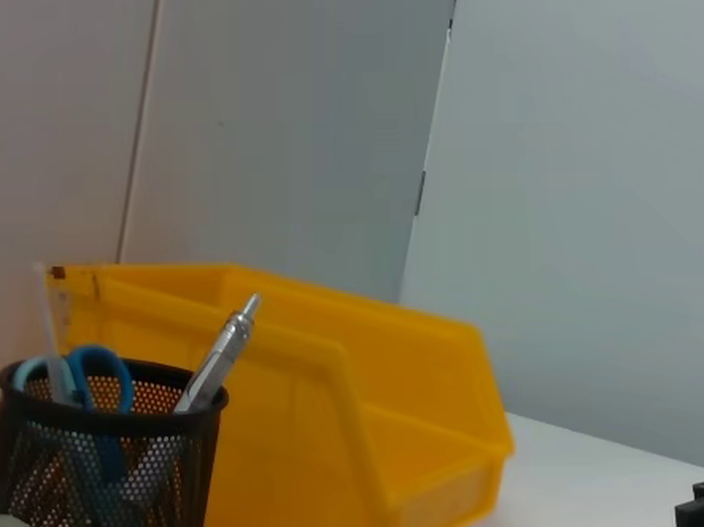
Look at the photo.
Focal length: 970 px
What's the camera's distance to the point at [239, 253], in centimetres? Approx. 69.6 centimetres.
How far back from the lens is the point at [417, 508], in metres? Approx. 0.442 metres.
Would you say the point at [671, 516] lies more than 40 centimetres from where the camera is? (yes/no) Yes.
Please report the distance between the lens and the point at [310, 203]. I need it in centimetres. Approx. 76.6 centimetres.
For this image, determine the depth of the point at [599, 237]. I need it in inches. Approx. 34.9 inches.
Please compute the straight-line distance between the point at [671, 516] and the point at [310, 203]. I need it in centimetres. Approx. 35.1 centimetres.
